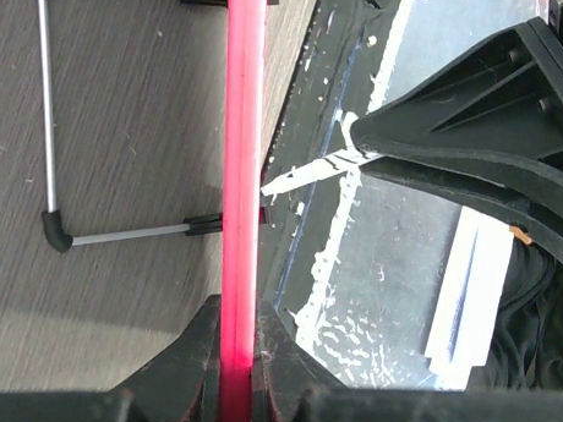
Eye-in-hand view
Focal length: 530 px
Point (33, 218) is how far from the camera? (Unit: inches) Around 11 in.
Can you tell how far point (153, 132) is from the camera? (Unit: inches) Approximately 14 in.
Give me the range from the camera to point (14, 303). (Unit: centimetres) 29 cm.
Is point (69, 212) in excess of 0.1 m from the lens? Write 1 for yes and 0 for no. 1
